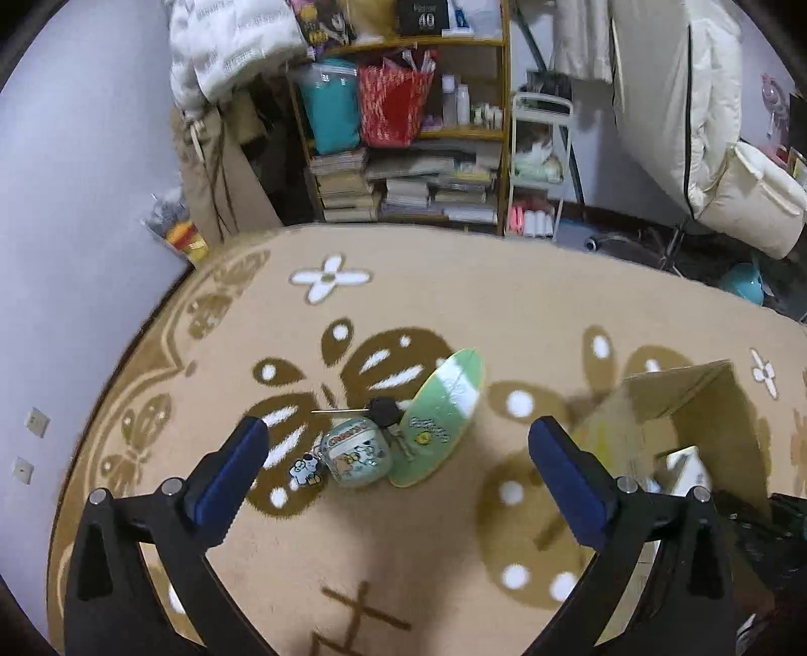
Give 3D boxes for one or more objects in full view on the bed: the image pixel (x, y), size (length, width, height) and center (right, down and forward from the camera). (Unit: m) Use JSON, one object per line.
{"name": "green surfboard-shaped object", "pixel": [435, 422], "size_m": [0.140, 0.053, 0.016], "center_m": [0.031, 0.079, 0.270]}

